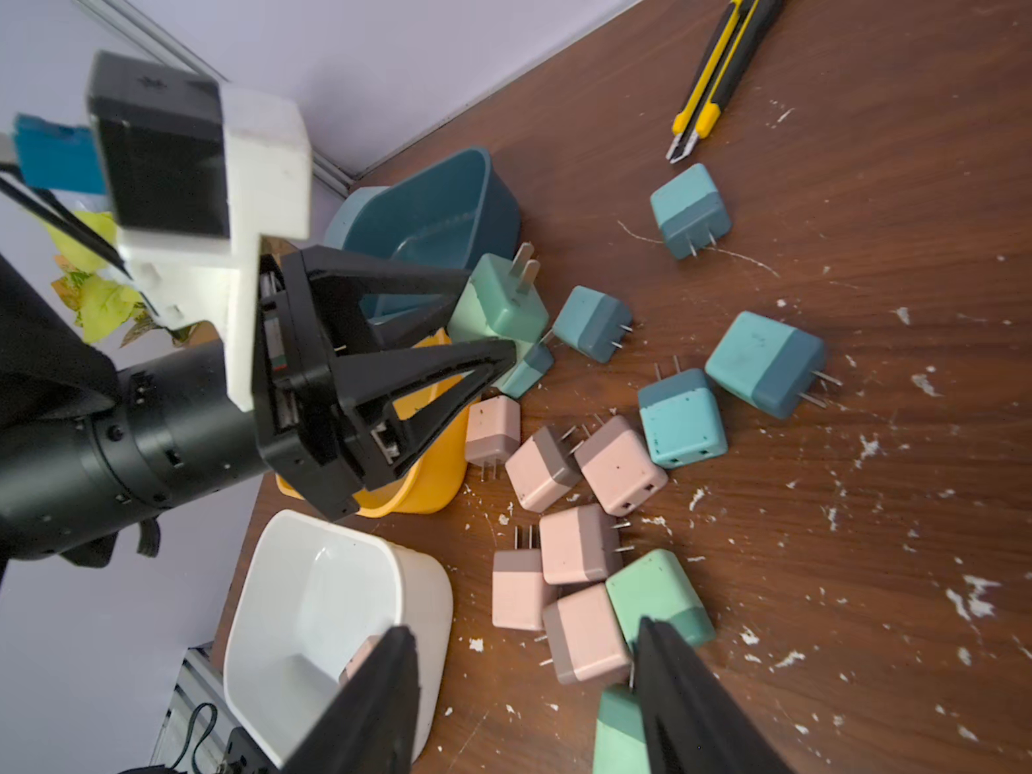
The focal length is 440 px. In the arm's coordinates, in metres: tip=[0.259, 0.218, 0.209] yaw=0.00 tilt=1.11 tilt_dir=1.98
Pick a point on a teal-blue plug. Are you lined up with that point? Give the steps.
Teal-blue plug: pixel (594, 320)
Spot straight below the gripper: (750, 658)
Error right in the image ≈ -0.051 m
Error up in the image ≈ 0.204 m
Image right, in the arm's axes = (cos(yaw), sin(yaw)) = (cos(0.00), sin(0.00)) = (1.000, 0.000)
Image up, in the arm's axes = (-sin(yaw), cos(yaw)) = (0.000, 1.000)
Move = error right × image right + error up × image up = -0.051 × (1.000, 0.000) + 0.204 × (0.000, 1.000) = (-0.051, 0.204) m
New position = tip + move = (0.259, 0.218) + (-0.051, 0.204) = (0.208, 0.422) m
Length of the move = √((-0.051)² + 0.204²) = 0.210 m
Lined up (within 0.02 m)? 0.210 ≥ 0.02, so no
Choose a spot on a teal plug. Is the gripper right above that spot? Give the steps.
Teal plug: pixel (766, 361)
Spot straight below the gripper: (750, 658)
Error right in the image ≈ 0.046 m
Error up in the image ≈ 0.134 m
Image right, in the arm's axes = (cos(yaw), sin(yaw)) = (cos(0.00), sin(0.00)) = (1.000, 0.000)
Image up, in the arm's axes = (-sin(yaw), cos(yaw)) = (0.000, 1.000)
Move = error right × image right + error up × image up = 0.046 × (1.000, 0.000) + 0.134 × (0.000, 1.000) = (0.046, 0.134) m
New position = tip + move = (0.259, 0.218) + (0.046, 0.134) = (0.305, 0.352) m
Length of the move = √(0.046² + 0.134²) = 0.142 m
Lined up (within 0.02 m)? 0.142 ≥ 0.02, so no
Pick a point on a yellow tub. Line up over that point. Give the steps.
Yellow tub: pixel (427, 487)
Spot straight below the gripper: (750, 658)
Error right in the image ≈ -0.205 m
Error up in the image ≈ 0.111 m
Image right, in the arm's axes = (cos(yaw), sin(yaw)) = (cos(0.00), sin(0.00)) = (1.000, 0.000)
Image up, in the arm's axes = (-sin(yaw), cos(yaw)) = (0.000, 1.000)
Move = error right × image right + error up × image up = -0.205 × (1.000, 0.000) + 0.111 × (0.000, 1.000) = (-0.205, 0.111) m
New position = tip + move = (0.259, 0.218) + (-0.205, 0.111) = (0.054, 0.329) m
Length of the move = √((-0.205)² + 0.111²) = 0.233 m
Lined up already (within 0.02 m)? 0.233 ≥ 0.02, so no
